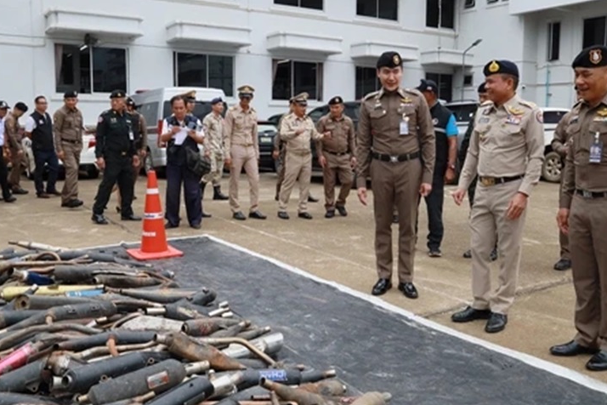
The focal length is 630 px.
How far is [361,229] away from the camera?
27.9 ft

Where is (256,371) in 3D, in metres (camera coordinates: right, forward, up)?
(-0.24, 3.19, -0.86)

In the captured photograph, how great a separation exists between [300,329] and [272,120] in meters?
12.0

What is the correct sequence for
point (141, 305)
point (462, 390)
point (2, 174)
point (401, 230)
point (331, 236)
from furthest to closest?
point (2, 174), point (331, 236), point (401, 230), point (141, 305), point (462, 390)

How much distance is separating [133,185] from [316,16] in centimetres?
1436

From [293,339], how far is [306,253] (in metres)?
2.76

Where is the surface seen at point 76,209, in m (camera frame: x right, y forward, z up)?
(-3.57, 9.92, -0.11)

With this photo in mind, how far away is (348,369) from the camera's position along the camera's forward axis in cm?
368

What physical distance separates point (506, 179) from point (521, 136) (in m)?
0.33

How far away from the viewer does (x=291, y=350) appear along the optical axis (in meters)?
3.94

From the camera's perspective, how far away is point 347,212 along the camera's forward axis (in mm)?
9994

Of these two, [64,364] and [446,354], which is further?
[446,354]

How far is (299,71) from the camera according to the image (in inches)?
846

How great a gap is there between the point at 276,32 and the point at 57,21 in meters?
6.88

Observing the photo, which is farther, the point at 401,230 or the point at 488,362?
the point at 401,230

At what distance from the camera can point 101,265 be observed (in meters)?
4.93

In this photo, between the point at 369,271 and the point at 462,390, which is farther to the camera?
the point at 369,271

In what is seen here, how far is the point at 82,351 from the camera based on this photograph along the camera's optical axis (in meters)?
3.26

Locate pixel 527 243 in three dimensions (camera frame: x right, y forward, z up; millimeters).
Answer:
(2821, 7811, -520)

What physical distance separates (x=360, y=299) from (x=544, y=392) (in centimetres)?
186

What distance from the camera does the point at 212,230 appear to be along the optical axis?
8315 millimetres

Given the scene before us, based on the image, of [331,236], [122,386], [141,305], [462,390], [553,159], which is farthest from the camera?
[553,159]

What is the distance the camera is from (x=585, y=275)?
399 cm
